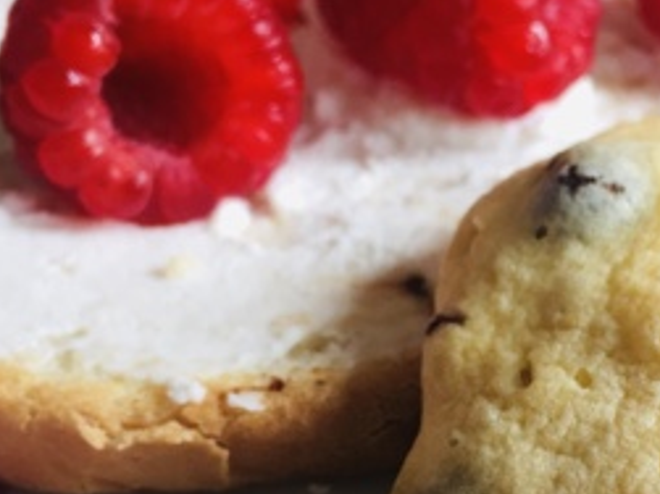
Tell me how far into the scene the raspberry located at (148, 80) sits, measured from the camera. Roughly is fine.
Roughly 19 cm.
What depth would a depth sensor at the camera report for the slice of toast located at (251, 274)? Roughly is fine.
Roughly 19 cm.
